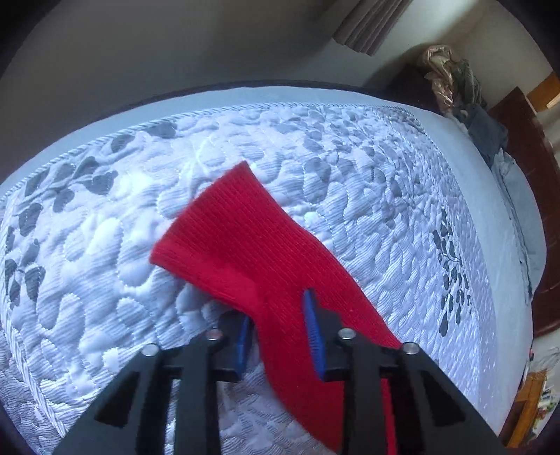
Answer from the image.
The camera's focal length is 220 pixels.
Query: Who's closer to the camera, the point at (366, 97) or the quilt at (104, 245)?
Result: The quilt at (104, 245).
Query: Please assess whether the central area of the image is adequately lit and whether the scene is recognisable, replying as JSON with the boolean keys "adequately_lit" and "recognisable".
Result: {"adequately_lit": true, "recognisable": true}
Query: From the point at (163, 364), how far is the quilt at (104, 245)?
Result: Roughly 7.3 cm.
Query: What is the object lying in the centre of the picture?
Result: A red piece of fabric
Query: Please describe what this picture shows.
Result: The picture shows a red piece of fabric lying on a bed with a pale, leaf-patterned quilted cover, with dark gripper fingers at the bottom edge.
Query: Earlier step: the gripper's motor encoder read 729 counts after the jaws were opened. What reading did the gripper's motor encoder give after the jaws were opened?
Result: 729 counts
